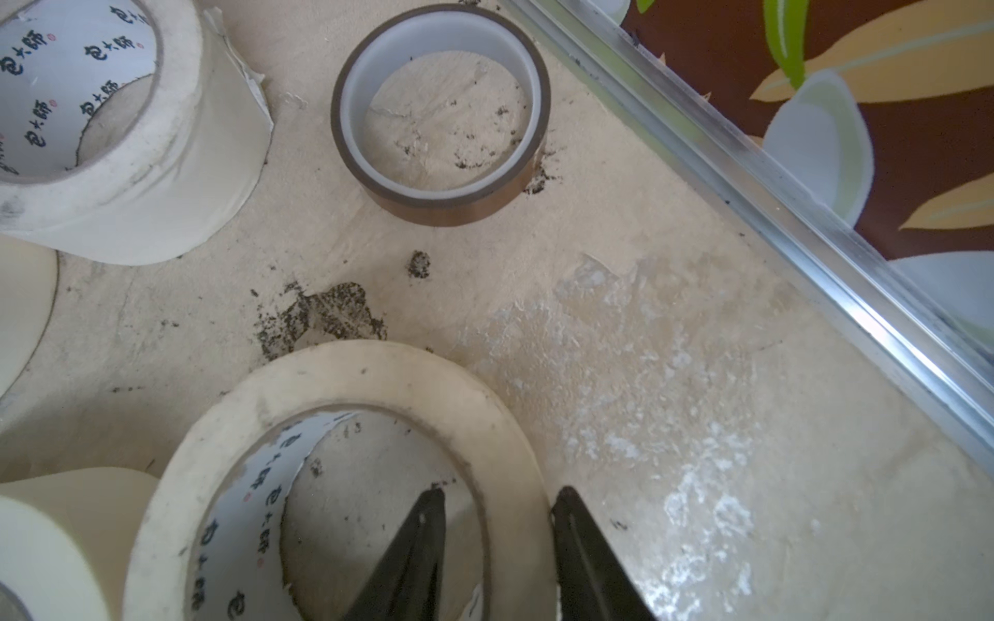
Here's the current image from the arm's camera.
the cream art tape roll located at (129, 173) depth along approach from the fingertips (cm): 6.6
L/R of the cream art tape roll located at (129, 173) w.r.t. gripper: left
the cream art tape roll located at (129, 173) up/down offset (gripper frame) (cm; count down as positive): -7.3
